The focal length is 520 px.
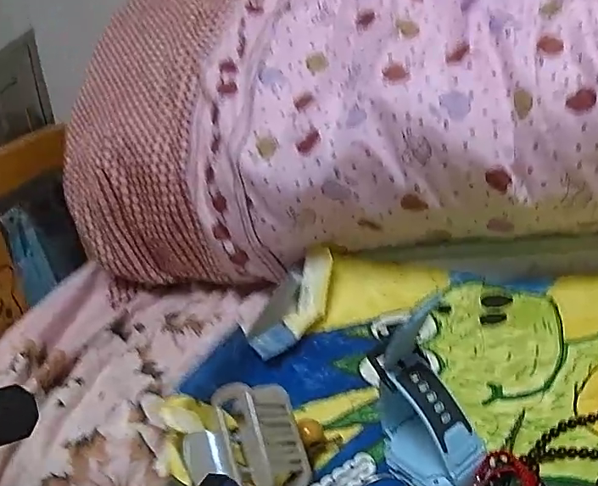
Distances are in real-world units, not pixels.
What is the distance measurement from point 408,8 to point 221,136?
0.175 meters

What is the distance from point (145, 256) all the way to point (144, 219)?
0.160 ft

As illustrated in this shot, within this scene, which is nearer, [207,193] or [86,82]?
[207,193]

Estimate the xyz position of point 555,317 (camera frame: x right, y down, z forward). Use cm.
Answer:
(17.3, 4.8, 32.2)

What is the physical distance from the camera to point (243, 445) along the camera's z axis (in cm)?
24.3

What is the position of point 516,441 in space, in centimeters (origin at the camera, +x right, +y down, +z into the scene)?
(11.1, 10.3, 23.9)

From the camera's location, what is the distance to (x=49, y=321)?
515 mm

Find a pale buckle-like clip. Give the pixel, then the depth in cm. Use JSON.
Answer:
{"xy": [260, 435], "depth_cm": 23.6}

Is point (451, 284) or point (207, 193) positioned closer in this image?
point (451, 284)

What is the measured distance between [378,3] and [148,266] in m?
0.333

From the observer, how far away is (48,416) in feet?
1.275

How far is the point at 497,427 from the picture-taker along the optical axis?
0.253 meters

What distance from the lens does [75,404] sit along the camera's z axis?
39.8 centimetres

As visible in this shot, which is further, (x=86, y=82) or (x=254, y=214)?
(x=86, y=82)

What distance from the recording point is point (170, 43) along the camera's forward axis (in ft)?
1.642

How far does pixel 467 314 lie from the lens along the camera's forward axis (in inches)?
14.14

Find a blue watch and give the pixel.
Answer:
[426,427]

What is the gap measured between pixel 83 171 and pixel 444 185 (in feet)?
1.269

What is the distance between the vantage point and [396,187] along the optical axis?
34.8 cm
